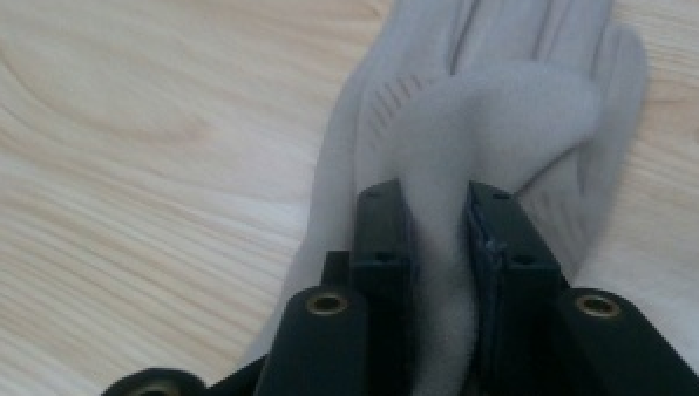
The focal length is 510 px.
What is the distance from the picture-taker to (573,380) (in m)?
0.06

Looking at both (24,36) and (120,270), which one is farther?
(24,36)

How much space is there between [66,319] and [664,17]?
0.19 meters

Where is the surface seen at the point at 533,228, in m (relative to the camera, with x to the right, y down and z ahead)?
(0.031, 0.005, 0.083)

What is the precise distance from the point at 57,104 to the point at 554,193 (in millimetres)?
147

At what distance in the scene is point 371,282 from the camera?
7.5 cm

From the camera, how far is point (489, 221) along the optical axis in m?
0.09

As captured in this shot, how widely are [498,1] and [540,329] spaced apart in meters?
0.11

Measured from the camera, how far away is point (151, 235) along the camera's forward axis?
0.441ft

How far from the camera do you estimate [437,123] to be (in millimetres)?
111

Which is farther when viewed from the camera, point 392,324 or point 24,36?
point 24,36

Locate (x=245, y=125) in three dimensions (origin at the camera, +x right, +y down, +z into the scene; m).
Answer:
(-0.030, -0.021, 0.148)

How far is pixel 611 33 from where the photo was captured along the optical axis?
13.9cm

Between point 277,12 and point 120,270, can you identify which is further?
point 277,12

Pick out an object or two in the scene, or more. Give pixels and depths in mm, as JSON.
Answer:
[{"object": "beige glove", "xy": [496, 123], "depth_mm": 108}]

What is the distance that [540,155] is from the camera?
0.10m

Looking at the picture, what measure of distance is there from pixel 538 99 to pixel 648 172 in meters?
0.04

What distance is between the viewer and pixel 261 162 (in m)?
0.14
